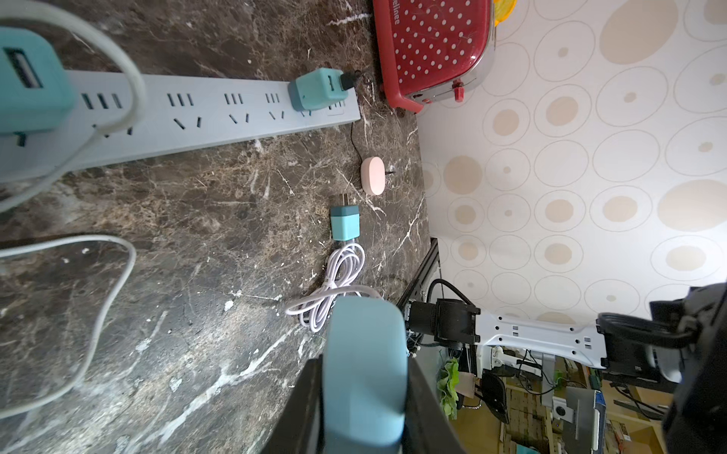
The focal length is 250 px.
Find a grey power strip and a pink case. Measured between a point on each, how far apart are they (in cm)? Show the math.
Grey power strip: at (216, 114), depth ≈ 19.4 cm
Pink case: at (374, 175), depth ≈ 41.8 cm
Difference in the image plane ≈ 13.2 cm
Depth difference = 41.8 − 19.4 = 22.4 cm
Distance = √(difference in the image plane² + depth difference²) = √(13.2² + 22.4²) = 26.0 cm
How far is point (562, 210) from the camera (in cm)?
64.8
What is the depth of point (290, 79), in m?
0.300
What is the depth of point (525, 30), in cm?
56.4
